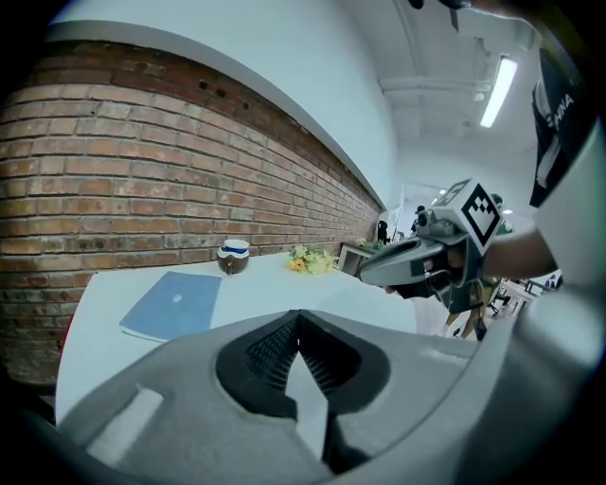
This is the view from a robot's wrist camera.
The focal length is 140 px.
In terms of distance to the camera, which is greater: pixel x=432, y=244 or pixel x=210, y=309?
Pixel x=210, y=309 sits farther back.
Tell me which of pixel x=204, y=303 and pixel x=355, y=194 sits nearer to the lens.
Pixel x=204, y=303, it seems.
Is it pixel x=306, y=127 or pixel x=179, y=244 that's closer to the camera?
Pretty sure it's pixel x=179, y=244.
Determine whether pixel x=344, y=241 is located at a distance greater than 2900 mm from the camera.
no
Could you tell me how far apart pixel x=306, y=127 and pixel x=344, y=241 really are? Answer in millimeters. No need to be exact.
About 1212 mm, straight-line.
